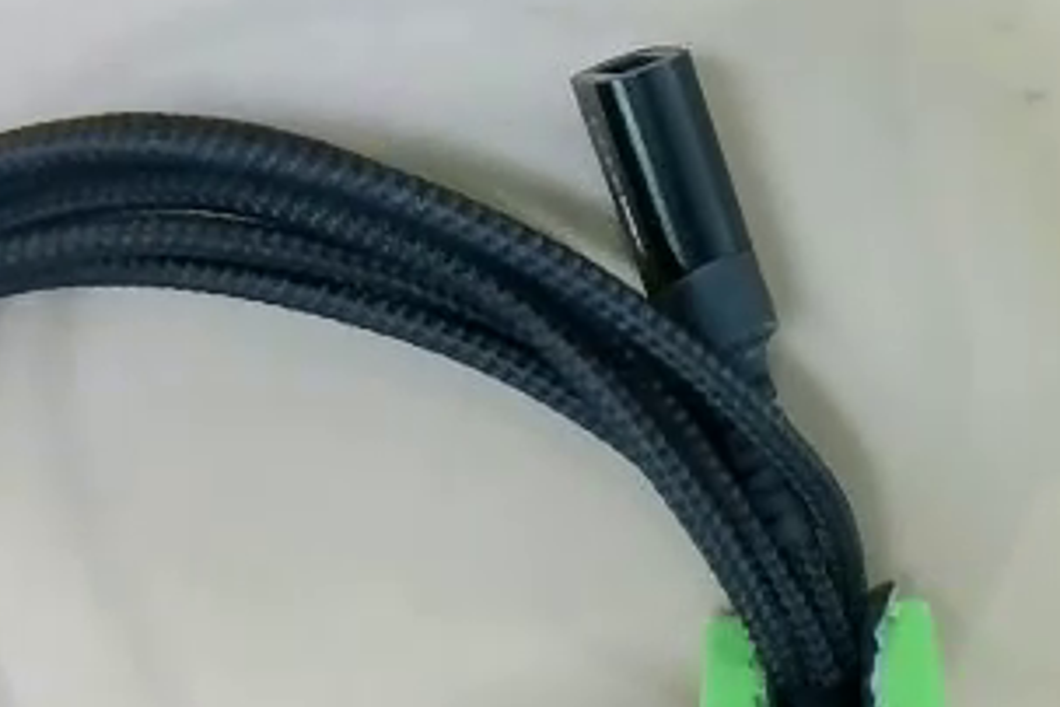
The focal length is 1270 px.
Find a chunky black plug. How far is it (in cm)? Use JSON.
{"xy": [666, 173], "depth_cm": 12.9}
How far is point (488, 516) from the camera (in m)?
0.153
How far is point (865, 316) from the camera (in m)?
0.142
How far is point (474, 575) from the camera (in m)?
0.156
